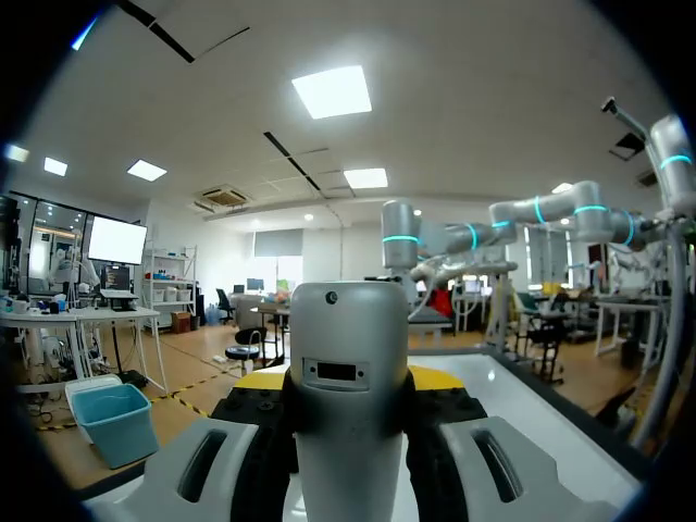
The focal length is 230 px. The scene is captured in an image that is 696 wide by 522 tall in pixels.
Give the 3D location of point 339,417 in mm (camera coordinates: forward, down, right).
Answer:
(72, 54, -5)

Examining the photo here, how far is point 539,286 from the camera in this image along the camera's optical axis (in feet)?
13.703

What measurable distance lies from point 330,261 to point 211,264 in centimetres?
294.4

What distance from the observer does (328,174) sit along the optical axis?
3.235m

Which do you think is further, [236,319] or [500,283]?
[236,319]

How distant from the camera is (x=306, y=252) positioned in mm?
5359

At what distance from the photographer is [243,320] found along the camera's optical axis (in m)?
4.049

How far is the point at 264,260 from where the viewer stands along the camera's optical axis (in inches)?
214.61

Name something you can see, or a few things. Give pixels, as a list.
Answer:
- grey probe (348, 325)

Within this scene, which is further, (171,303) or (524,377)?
(171,303)

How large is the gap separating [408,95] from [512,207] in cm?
162.4

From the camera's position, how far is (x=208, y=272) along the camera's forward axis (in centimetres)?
474.6

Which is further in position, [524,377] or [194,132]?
[194,132]

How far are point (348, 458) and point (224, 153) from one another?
126.78 inches

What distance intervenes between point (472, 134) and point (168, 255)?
534.5 cm

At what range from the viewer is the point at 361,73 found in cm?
131.6

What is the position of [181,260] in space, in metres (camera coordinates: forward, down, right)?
(4.021, -0.184, -3.777)

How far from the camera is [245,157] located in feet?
8.271
